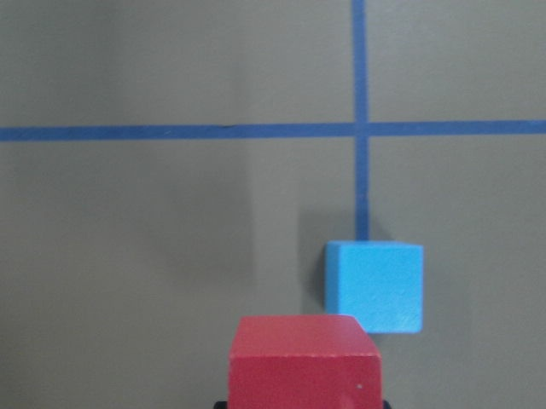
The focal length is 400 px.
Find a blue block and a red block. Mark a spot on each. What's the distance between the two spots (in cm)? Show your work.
Blue block: at (374, 277), depth ≈ 24.0 cm
Red block: at (291, 361), depth ≈ 13.1 cm
Difference in the image plane ≈ 5.6 cm
Depth difference = 24.0 - 13.1 = 10.9 cm
Total distance = √(difference in the image plane² + depth difference²) = √(5.6² + 10.9²) = 12.3 cm
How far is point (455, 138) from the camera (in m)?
0.29
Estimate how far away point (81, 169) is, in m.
0.29
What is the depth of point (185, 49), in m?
0.29
